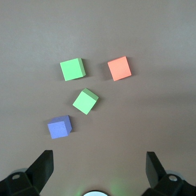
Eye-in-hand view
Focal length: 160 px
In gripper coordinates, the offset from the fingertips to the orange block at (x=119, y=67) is 3.9 cm right, 13.3 cm up and 35.6 cm forward.
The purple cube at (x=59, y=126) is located 43.5 cm from the end effector's fingertips.
